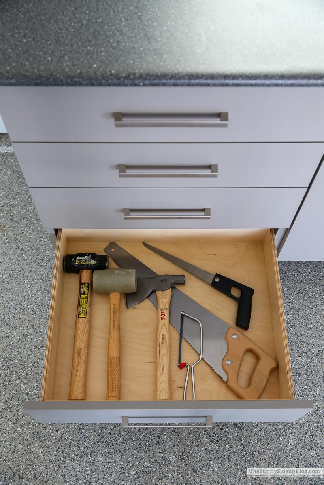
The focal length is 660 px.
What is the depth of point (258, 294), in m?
1.610
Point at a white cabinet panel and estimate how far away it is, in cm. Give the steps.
Pixel: (168, 201)
Edges: (38, 206), (298, 204)
Size in pixels = √((298 − 38)² + (206 − 204)²) = 260 px
Real size ≈ 61.0 cm
Depth = focal length × real size ÷ size in pixels = 660 × 61.0 ÷ 260 = 154.8 cm
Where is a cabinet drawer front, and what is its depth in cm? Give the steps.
Pixel: (169, 411)
Edges: (26, 411), (311, 409)
Size in pixels = √((311 − 26)² + (411 − 409)²) = 285 px
Real size ≈ 59.6 cm
Depth = focal length × real size ÷ size in pixels = 660 × 59.6 ÷ 285 = 138.0 cm
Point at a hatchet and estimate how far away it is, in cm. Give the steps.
Pixel: (162, 324)
Edges: (156, 276), (164, 399)
Size in pixels = √((164 − 156)² + (399 − 276)²) = 123 px
Real size ≈ 29.1 cm
Depth = focal length × real size ÷ size in pixels = 660 × 29.1 ÷ 123 = 156.1 cm
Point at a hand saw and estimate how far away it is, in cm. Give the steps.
Pixel: (215, 332)
Edges: (109, 245), (265, 386)
Size in pixels = √((265 − 109)² + (386 − 245)²) = 210 px
Real size ≈ 48.9 cm
Depth = focal length × real size ÷ size in pixels = 660 × 48.9 ÷ 210 = 153.7 cm
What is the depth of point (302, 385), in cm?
169.5
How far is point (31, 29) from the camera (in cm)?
125.9
